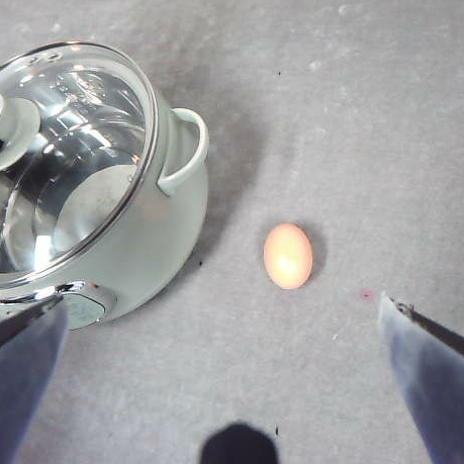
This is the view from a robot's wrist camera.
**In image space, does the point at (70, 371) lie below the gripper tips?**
Yes.

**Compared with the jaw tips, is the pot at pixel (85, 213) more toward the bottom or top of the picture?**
Top.

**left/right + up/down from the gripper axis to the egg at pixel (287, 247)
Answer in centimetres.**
Right: 4.7 cm, down: 9.0 cm.

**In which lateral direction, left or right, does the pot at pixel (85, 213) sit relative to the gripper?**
Left.

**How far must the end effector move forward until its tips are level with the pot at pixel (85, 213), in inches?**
Roughly 13.1 in.

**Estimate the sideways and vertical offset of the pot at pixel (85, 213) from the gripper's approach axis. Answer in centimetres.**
Left: 15.4 cm, down: 9.4 cm.

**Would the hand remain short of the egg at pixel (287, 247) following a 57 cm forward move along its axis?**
No.

